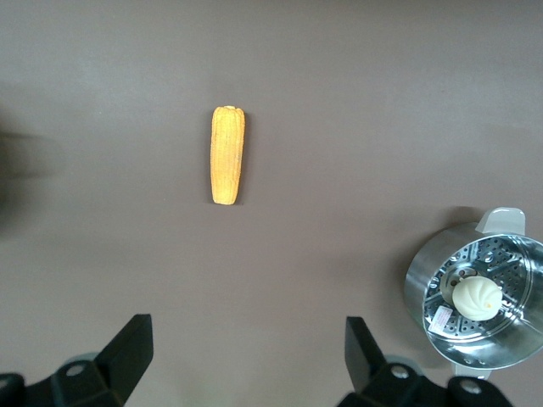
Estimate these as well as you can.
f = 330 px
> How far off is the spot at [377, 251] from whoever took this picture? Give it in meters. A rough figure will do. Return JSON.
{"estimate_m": 0.59}
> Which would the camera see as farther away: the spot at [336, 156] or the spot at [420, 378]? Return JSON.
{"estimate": "spot at [336, 156]"}
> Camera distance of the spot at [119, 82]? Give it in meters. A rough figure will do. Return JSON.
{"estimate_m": 0.52}
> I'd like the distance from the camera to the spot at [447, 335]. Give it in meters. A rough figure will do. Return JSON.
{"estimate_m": 0.62}
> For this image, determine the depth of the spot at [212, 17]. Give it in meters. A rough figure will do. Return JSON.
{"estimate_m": 0.51}
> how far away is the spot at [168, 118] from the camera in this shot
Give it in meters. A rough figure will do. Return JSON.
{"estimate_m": 0.54}
